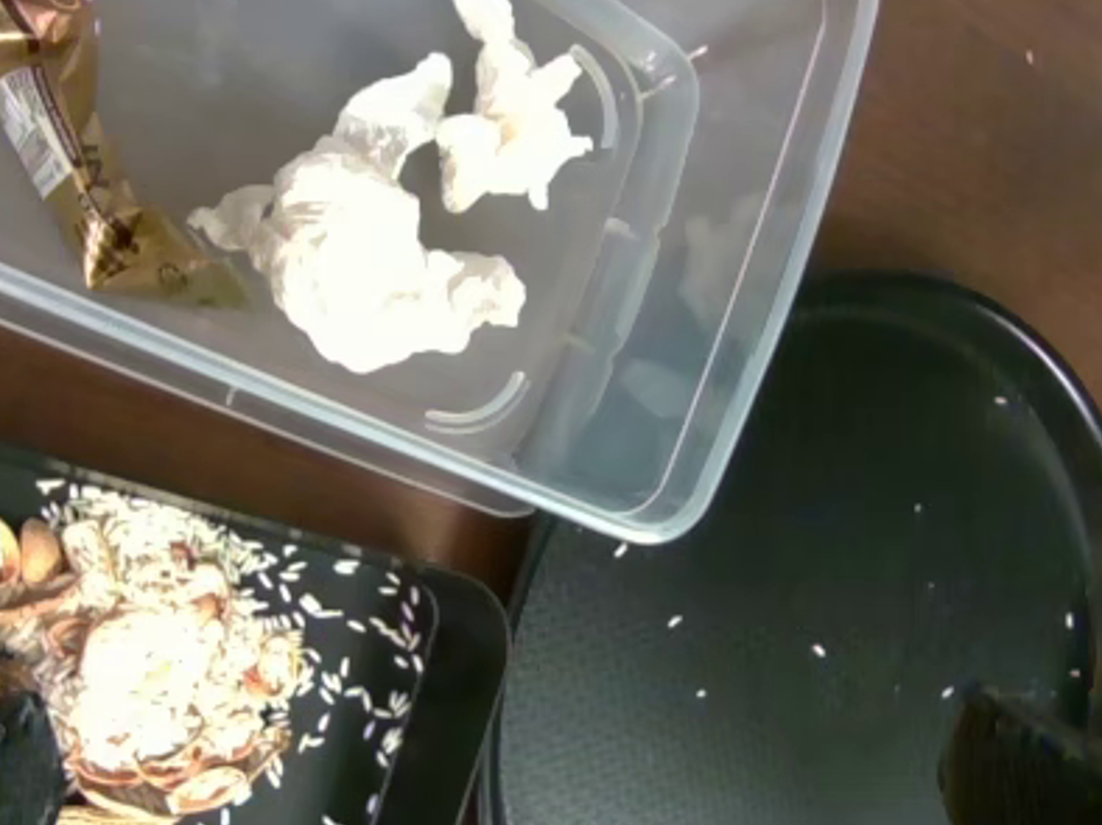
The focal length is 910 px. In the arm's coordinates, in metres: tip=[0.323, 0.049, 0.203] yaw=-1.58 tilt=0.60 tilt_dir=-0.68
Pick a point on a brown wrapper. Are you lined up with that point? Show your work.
Brown wrapper: at (32, 40)
Going straight down, the gripper lands at: (246, 521)
Offset right in the image ≈ -0.060 m
Offset up in the image ≈ 0.129 m
Image right, in the arm's axes = (cos(yaw), sin(yaw)) = (cos(-1.58), sin(-1.58)) = (-0.009, -1.000)
Image up, in the arm's axes = (-sin(yaw), cos(yaw)) = (1.000, -0.009)
Move = offset right × image right + offset up × image up = -0.060 × (-0.009, -1.000) + 0.129 × (1.000, -0.009) = (0.130, 0.059) m
Target = tip + move = (0.323, 0.049) + (0.130, 0.059) = (0.453, 0.108) m
Distance to move = √(0.130² + 0.059²) = 0.143 m
Lined up (within 0.02 m)? 0.143 ≥ 0.02, so no
